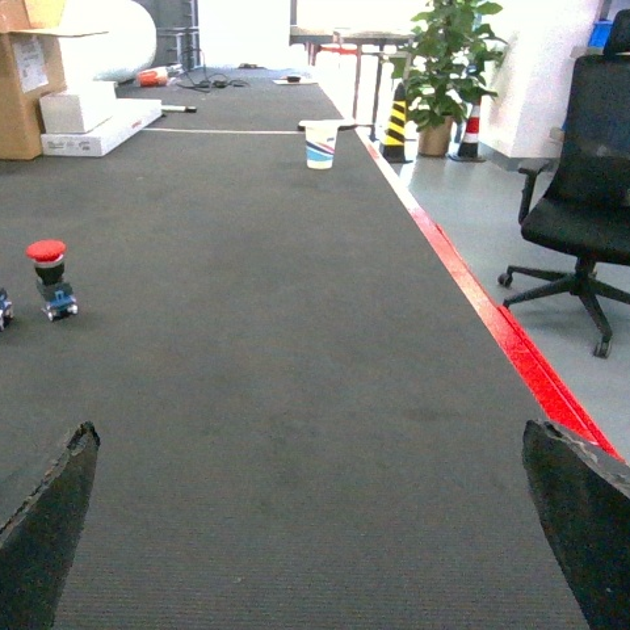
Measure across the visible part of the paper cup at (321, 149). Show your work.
Actual size ≈ 9.0 cm
Edge pixels: (321, 122), (321, 168)
Apparent size = 168 - 122 = 46 px
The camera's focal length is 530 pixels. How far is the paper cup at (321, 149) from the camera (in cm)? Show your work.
Depth = focal length × actual size / apparent size = 530 × 9.0 / 46 = 103.7 cm
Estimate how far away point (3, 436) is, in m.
0.406
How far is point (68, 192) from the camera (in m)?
0.950
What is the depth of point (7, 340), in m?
0.520
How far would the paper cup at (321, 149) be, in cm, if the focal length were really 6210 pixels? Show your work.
Depth = focal length × actual size / apparent size = 6210 × 9.0 / 46 = 1215.0 cm
